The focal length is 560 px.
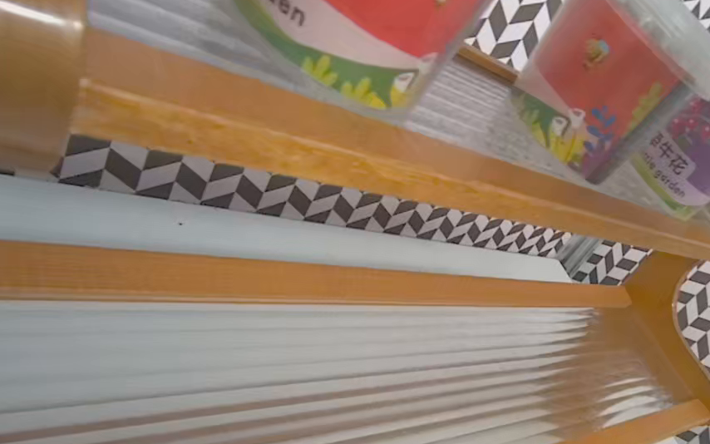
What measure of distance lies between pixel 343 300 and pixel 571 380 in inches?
6.75

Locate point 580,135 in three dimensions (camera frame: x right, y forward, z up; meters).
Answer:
(0.085, 0.199, 0.030)

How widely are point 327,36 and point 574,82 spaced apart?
101mm

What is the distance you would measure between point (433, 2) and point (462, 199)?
0.045 meters

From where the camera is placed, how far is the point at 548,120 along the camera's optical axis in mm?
202

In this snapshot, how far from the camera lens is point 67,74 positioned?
0.096 meters

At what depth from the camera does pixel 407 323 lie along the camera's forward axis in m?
0.334

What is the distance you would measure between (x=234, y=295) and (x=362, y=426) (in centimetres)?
8.4

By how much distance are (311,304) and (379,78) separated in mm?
182

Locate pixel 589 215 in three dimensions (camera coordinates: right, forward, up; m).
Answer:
(0.083, 0.184, 0.002)

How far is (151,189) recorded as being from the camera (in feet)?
1.858

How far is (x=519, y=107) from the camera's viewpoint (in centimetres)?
21.2

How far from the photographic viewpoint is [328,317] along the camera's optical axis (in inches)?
12.26

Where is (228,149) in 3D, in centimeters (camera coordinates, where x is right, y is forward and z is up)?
(-2.1, 11.5, 1.2)

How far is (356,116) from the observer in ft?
0.455

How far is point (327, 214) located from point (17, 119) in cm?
56.0

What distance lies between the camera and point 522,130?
0.678 ft

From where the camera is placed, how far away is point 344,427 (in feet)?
0.871
